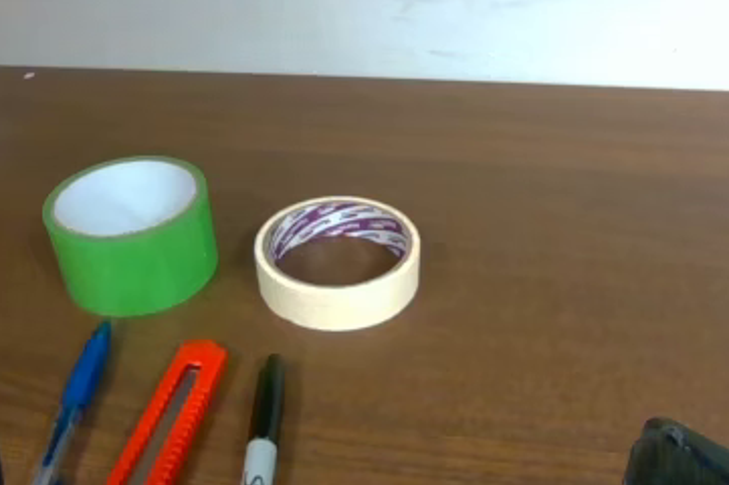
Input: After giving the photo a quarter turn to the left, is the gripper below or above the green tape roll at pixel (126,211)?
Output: Above
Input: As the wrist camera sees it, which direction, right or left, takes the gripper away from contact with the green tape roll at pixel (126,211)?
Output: Right
